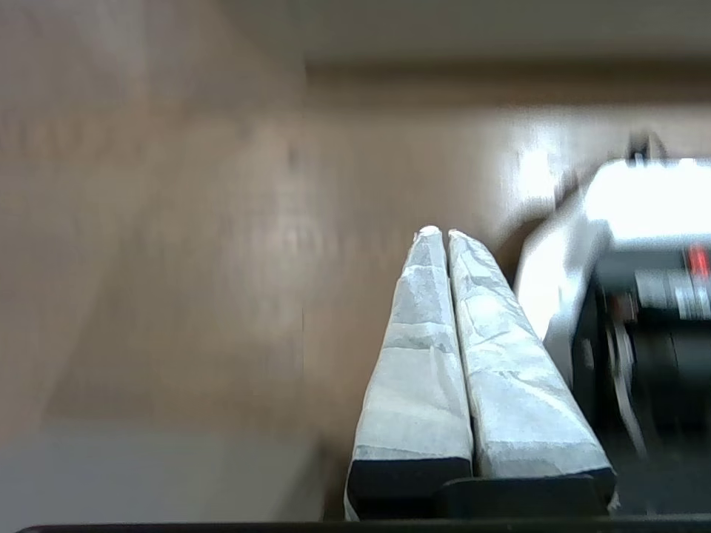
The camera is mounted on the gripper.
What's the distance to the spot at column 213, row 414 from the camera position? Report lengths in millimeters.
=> 968
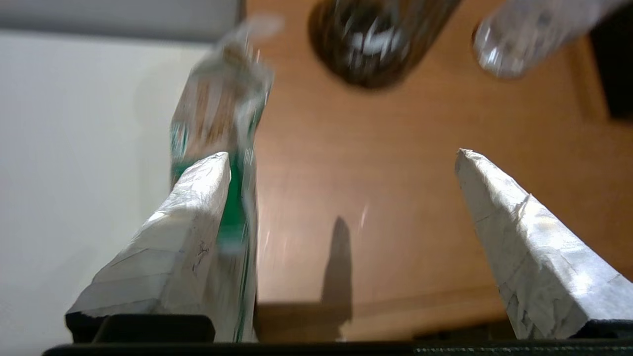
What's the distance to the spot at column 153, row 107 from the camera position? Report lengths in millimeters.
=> 375
